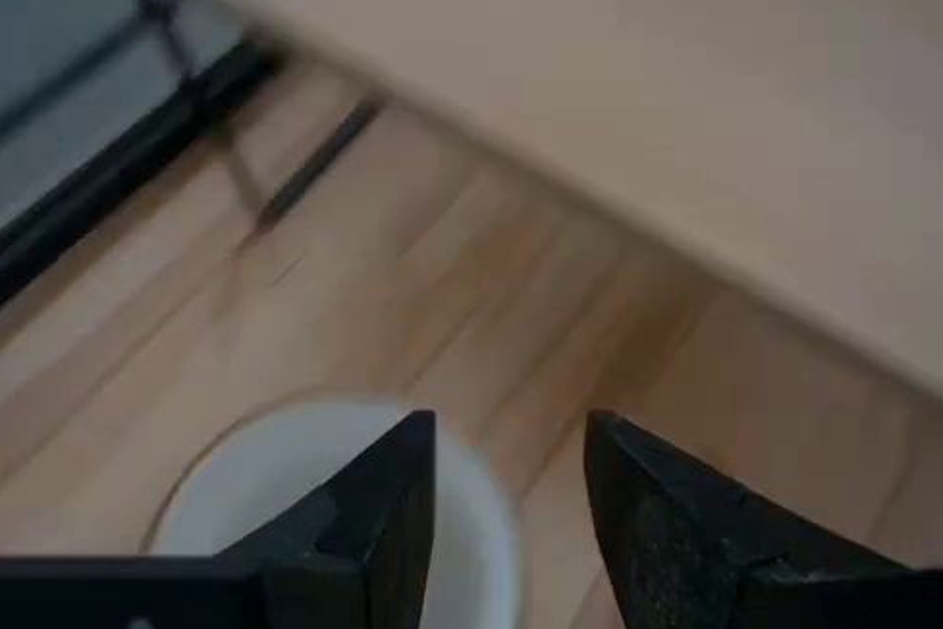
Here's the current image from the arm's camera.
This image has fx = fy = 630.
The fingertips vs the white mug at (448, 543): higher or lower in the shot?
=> In the shot, the fingertips appear higher than the white mug at (448, 543).
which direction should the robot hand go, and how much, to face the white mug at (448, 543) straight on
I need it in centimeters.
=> Shift 2 cm to the left and 11 cm down.
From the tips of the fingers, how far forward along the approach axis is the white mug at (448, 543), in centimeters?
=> 12 cm or so.
